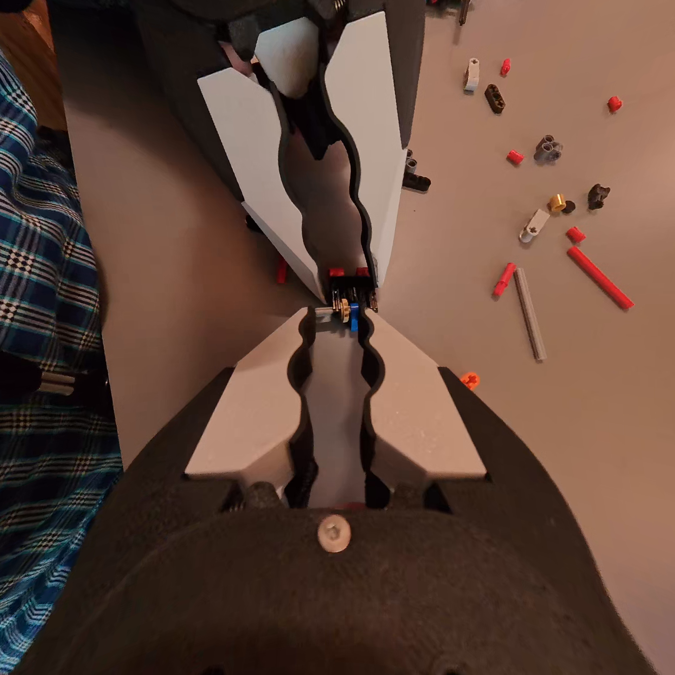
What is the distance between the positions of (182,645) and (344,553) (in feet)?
0.080

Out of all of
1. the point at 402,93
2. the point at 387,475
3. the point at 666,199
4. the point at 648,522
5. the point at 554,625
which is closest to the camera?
the point at 554,625

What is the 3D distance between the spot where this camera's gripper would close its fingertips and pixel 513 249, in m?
0.118

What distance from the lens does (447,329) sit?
161 millimetres

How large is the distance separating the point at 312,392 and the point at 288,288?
0.061 metres

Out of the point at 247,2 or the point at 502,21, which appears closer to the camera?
the point at 247,2

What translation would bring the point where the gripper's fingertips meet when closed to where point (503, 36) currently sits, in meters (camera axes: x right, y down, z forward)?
(0.132, -0.226, 0.074)

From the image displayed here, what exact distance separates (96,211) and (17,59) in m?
0.515

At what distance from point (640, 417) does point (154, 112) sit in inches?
13.66

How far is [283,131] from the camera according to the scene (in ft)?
0.360

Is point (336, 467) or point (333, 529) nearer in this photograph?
point (333, 529)

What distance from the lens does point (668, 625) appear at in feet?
0.418

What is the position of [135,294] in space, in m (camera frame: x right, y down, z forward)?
(-0.112, -0.024, 0.157)

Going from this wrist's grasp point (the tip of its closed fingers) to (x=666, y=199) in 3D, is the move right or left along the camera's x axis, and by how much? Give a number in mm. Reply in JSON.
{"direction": "right", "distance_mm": 221}

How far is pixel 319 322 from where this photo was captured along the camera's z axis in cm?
15.8

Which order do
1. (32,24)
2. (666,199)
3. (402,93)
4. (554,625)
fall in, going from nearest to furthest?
(554,625) < (402,93) < (666,199) < (32,24)

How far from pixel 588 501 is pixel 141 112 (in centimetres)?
34.8

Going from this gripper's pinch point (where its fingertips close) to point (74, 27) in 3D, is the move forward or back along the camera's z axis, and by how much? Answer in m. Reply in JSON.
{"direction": "forward", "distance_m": 0.053}

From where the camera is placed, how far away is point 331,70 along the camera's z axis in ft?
0.332

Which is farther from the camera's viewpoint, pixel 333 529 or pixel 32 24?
pixel 32 24

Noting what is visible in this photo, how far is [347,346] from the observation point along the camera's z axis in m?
0.156

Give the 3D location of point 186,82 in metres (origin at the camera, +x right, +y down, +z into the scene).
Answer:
(-0.053, -0.090, 0.100)

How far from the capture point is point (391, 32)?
3.83 inches

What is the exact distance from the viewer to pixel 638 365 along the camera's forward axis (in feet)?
0.524

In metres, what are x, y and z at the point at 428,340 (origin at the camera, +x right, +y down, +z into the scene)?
(0.051, 0.001, 0.159)

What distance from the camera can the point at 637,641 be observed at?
126mm

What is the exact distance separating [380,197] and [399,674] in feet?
0.449
